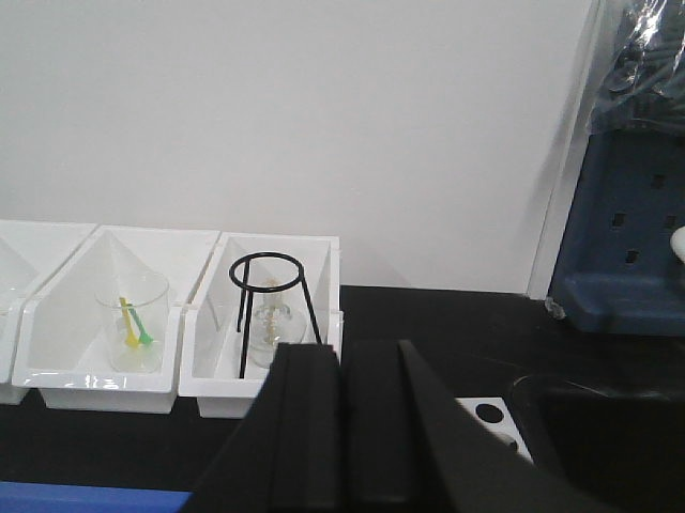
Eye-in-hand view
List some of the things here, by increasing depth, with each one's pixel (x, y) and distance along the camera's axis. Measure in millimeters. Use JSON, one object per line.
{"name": "white power strip", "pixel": [492, 414], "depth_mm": 462}
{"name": "clear plastic cup", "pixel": [134, 307], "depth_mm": 559}
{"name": "clear plastic bag", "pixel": [643, 89], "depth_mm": 573}
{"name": "white plastic bin", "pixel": [209, 372], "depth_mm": 574}
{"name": "white plastic bin", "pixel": [61, 347], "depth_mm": 576}
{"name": "clear glass bottle", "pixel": [274, 322], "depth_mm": 594}
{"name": "white plastic bin", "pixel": [31, 252], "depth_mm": 702}
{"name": "blue plastic bin", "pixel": [618, 270], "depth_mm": 754}

